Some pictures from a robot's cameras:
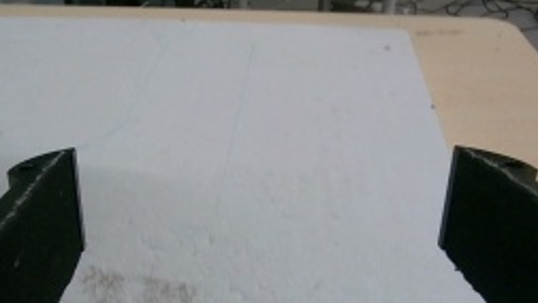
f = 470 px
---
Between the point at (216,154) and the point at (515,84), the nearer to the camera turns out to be the point at (216,154).
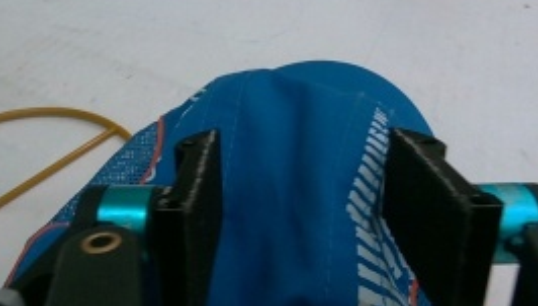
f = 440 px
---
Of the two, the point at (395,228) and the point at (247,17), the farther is the point at (247,17).
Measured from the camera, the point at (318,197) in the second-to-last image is 24.0 centimeters away.
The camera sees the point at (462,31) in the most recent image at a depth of 35.5 centimeters.
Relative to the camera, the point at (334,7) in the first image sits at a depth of 215.9 centimeters.
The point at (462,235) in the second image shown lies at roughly 7.4 centimeters from the camera.
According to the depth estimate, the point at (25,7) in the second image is 39.5 centimeters from the camera.
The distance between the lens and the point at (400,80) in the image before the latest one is 34.1 centimeters.
